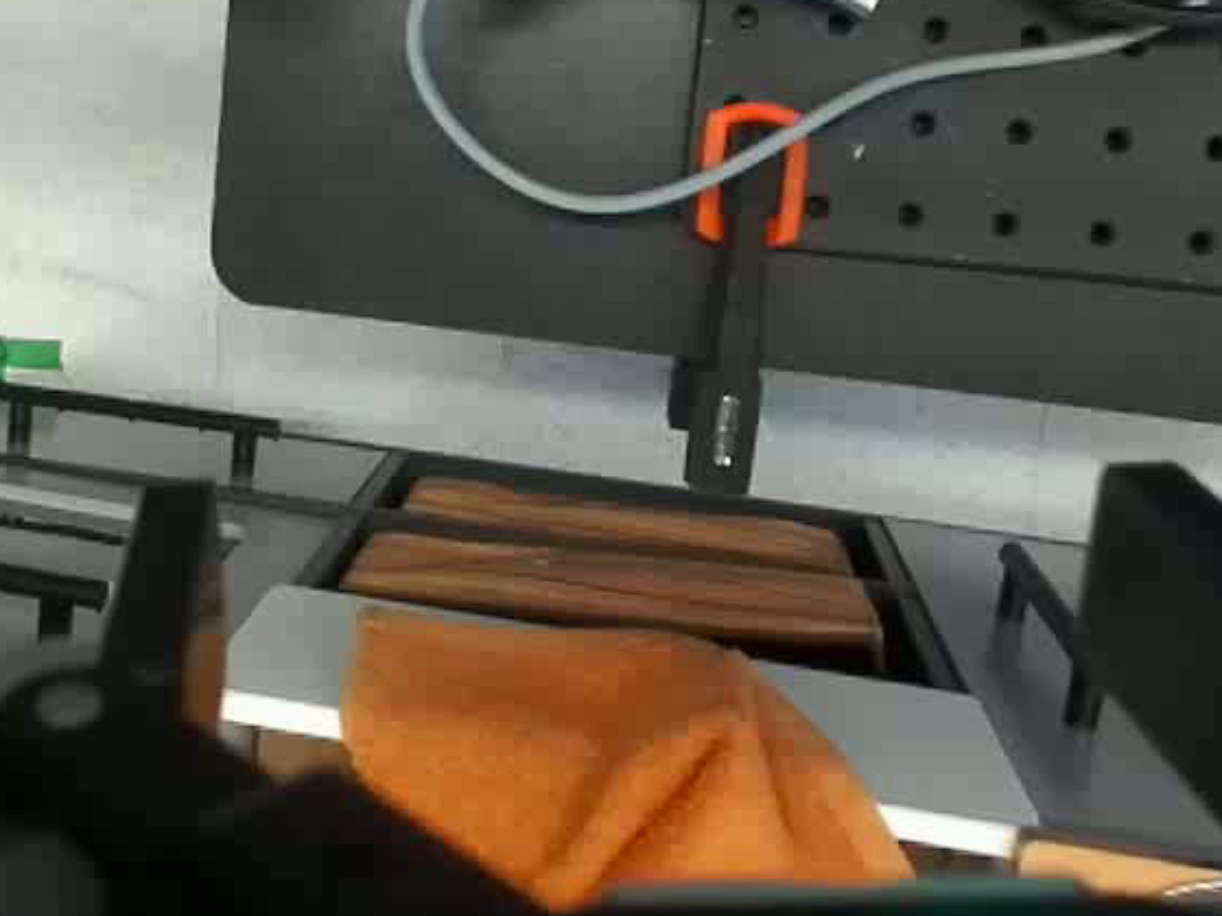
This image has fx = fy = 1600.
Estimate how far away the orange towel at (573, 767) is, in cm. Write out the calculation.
Actual size: about 22.2 cm
Edge pixels: (349, 748), (867, 792)
Size in the image = sqrt((867 - 349)^2 + (792 - 748)^2) = 520 px
Depth = focal length * actual size / size in the image = 1600 * 22.2 / 520 = 68.3 cm
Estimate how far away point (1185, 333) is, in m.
0.46
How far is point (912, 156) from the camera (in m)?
0.47
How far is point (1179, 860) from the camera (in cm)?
63.4
